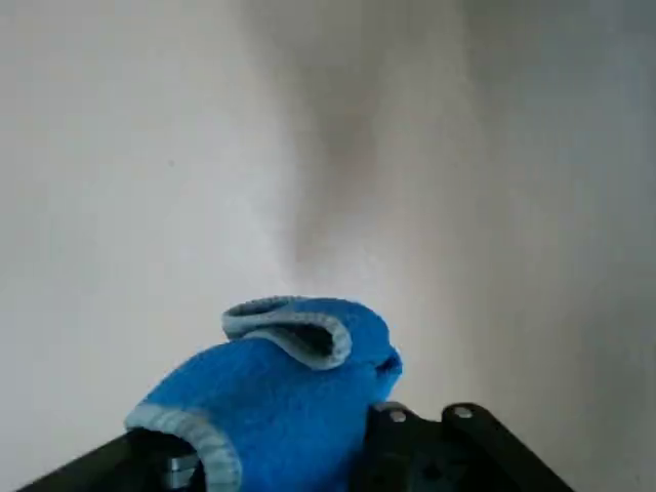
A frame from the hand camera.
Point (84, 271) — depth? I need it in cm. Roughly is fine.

30

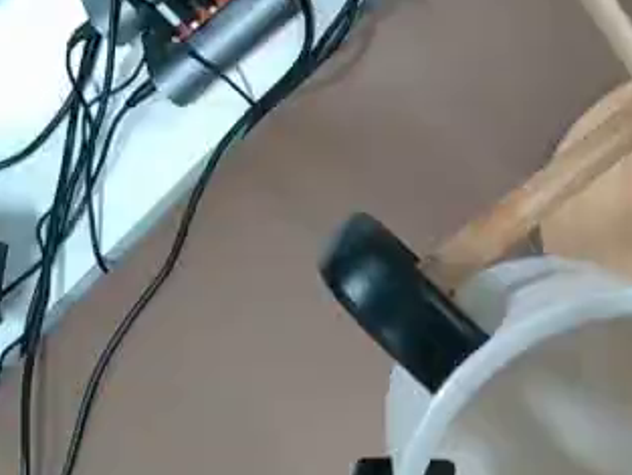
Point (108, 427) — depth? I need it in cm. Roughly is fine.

49

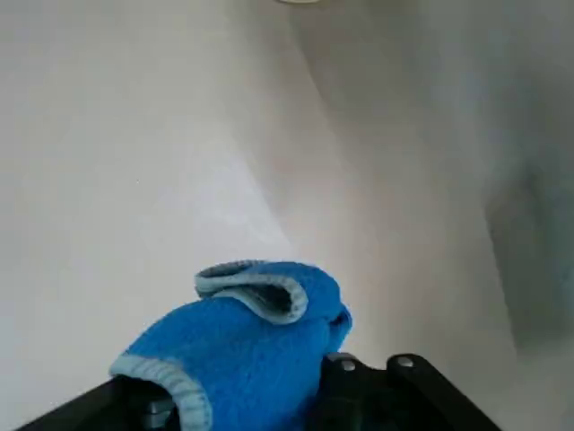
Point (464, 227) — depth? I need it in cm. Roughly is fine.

40

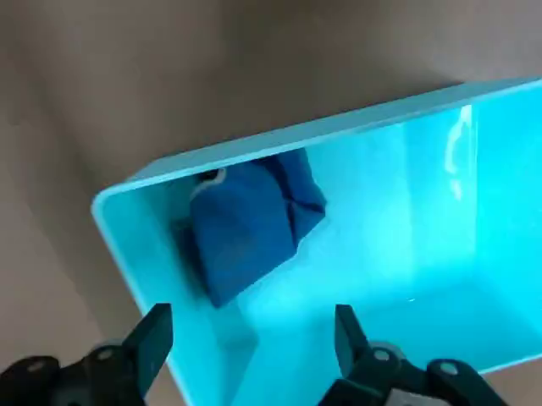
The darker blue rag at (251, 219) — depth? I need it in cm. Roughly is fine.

27

